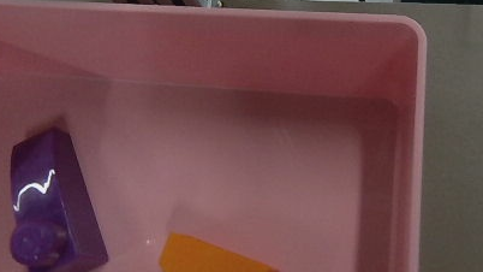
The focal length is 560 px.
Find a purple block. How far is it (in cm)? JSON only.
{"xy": [58, 241], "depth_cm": 31.4}
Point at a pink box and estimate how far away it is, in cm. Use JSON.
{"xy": [255, 132], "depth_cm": 37.3}
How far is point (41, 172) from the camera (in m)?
0.346
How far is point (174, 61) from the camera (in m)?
0.358
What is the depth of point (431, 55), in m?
0.379
